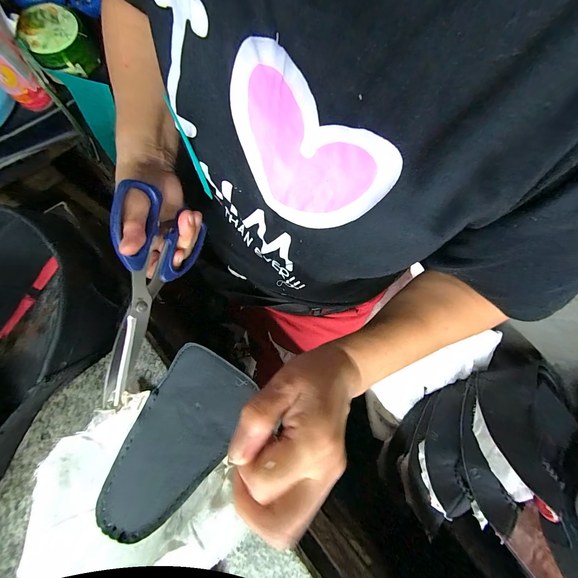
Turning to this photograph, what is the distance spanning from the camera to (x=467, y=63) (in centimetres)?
10.0

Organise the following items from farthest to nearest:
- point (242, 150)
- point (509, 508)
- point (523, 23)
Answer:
point (509, 508) → point (242, 150) → point (523, 23)

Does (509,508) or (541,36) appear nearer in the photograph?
(541,36)

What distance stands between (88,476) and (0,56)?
0.571 m

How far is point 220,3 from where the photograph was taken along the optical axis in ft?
0.432

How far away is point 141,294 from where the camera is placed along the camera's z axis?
22.7 cm

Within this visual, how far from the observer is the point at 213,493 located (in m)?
0.206

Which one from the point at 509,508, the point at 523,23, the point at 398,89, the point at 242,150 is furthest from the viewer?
the point at 509,508

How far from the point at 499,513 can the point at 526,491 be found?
0.065m

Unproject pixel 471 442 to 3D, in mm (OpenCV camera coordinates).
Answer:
(275, 231, 381)

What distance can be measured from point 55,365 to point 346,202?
25.1cm

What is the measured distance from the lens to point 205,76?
0.167 m

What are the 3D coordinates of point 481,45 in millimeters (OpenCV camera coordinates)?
(72, -91, 95)

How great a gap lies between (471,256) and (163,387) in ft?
0.921

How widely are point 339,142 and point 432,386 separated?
0.480m

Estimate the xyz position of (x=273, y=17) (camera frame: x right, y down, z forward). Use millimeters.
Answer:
(-7, -128, 119)

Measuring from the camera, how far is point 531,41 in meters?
0.090

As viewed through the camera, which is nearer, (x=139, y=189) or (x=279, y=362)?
(x=139, y=189)

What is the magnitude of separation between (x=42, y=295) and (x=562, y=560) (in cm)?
77.3

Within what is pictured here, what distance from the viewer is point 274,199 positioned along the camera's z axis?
0.697ft

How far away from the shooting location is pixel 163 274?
0.244m

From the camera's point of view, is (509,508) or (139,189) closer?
(139,189)

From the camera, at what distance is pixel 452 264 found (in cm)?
21.4
